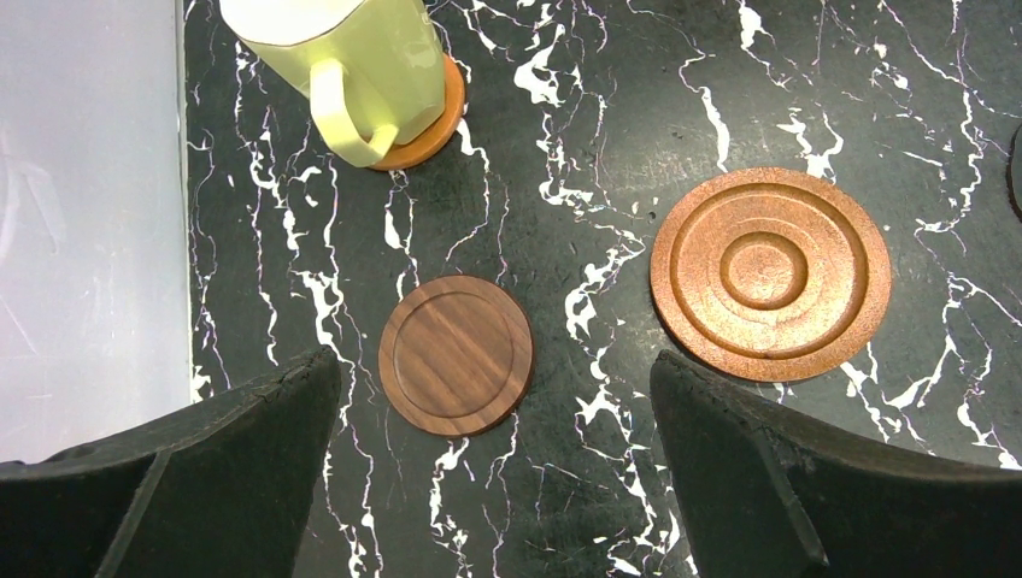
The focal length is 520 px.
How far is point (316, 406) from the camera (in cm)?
13.0
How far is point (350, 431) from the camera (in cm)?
29.8
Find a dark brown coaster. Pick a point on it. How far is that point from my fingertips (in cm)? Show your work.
Where the fingertips would meet: pixel (493, 356), depth: about 14.9 cm
Dark brown coaster: pixel (456, 343), depth: about 28.8 cm
Ahead = object depth - fingertip depth = 28.8 - 14.9 = 13.9 cm
Right of the fingertips: about -2.3 cm
Down from the fingertips: about 1.0 cm
Distance = sqrt(ahead^2 + right^2 + down^2) = sqrt(13.9^2 + (-2.3)^2 + 1.0^2) = 14.1 cm
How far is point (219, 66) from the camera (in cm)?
38.9
